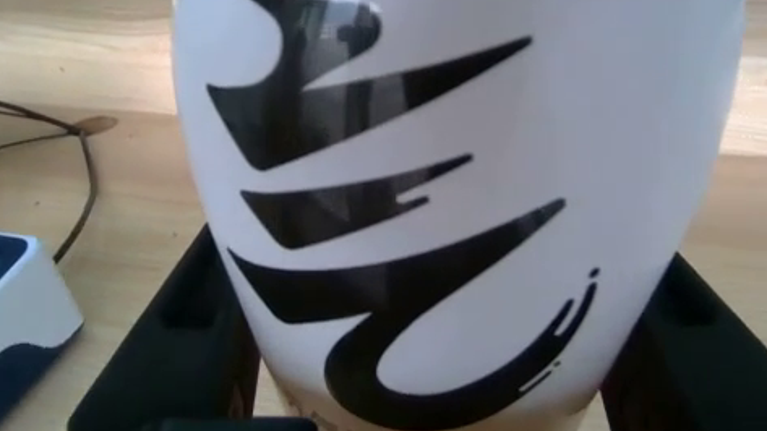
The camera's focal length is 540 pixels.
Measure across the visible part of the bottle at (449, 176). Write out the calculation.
Actual size: about 6.5 cm
Endpoints: (197, 176), (707, 176)
Size in pixels = 707 - 197 = 510 px
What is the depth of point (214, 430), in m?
0.062
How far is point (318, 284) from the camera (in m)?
0.067
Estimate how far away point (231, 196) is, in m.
0.068
